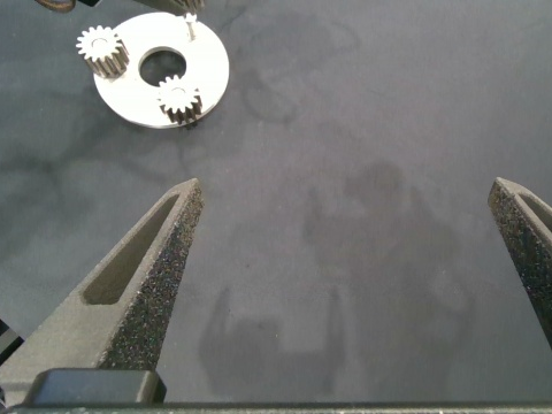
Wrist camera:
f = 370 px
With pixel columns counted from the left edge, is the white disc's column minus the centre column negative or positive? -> negative
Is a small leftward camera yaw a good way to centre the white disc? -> yes
